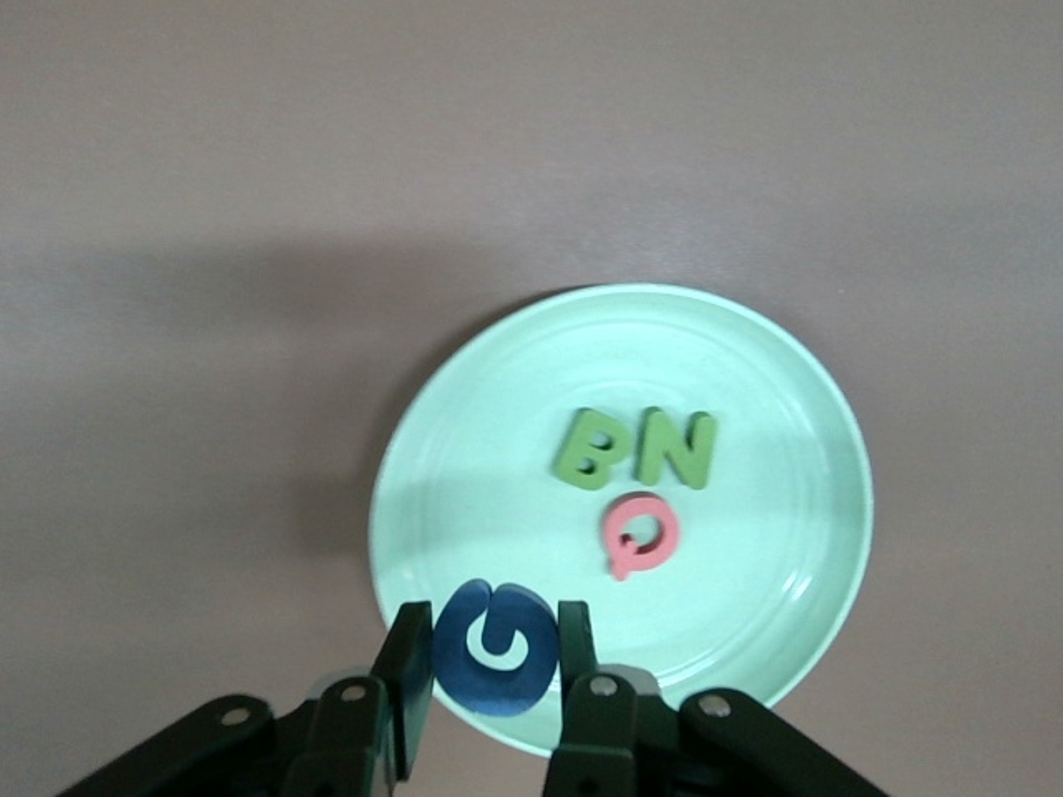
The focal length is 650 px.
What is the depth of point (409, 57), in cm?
23.4
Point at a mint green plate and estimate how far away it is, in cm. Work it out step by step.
Location: (743, 610)
Edges: (404, 417), (868, 550)
Size in pixels = √((868 − 404)² + (550 − 417)²) = 483 px
Physical size ≈ 19.4 cm
Depth = focal length × physical size ÷ size in pixels = 650 × 19.4 ÷ 483 = 26.1 cm
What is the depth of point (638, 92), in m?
0.244
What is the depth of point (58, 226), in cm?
23.3
